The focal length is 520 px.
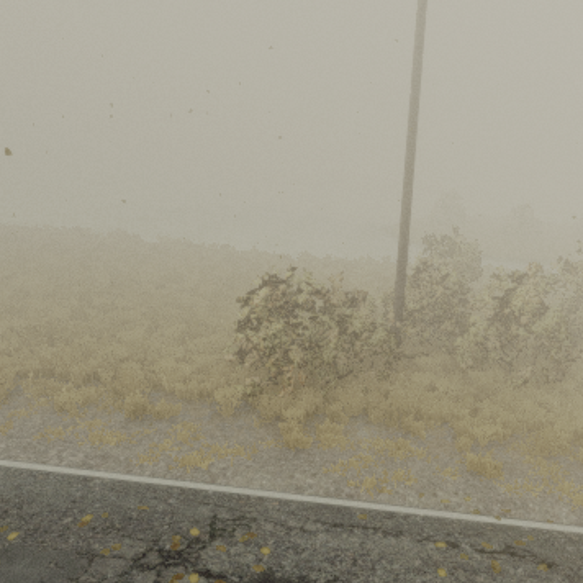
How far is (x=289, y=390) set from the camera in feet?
36.7

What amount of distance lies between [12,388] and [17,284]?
8.82 meters

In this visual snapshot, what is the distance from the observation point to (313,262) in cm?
2511

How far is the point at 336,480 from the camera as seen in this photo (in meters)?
8.68

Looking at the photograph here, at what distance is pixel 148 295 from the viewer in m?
18.8

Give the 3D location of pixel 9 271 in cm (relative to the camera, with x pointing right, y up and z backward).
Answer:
(-1003, 49, -2162)

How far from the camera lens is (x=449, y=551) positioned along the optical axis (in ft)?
21.7

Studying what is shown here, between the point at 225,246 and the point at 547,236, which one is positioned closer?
the point at 225,246

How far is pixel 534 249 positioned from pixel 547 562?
1069 inches

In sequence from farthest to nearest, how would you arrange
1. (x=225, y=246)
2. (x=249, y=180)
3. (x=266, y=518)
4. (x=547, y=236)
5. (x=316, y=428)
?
(x=249, y=180) → (x=547, y=236) → (x=225, y=246) → (x=316, y=428) → (x=266, y=518)

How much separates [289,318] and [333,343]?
1.34m

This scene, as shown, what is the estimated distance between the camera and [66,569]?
6693 millimetres

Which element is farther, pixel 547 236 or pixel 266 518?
pixel 547 236

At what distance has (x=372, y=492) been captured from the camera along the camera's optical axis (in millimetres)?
8285

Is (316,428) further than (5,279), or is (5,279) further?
(5,279)

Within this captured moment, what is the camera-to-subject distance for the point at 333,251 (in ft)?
103

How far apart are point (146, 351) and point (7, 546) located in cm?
727

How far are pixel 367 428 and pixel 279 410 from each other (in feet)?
6.12

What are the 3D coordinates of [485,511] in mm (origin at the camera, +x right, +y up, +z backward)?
(3102, -3525, -7610)

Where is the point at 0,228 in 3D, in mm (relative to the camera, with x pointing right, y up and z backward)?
(-14004, 2749, -29815)

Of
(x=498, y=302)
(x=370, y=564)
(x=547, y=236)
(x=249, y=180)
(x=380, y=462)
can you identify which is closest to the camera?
(x=370, y=564)

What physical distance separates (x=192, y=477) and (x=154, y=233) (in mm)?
27411
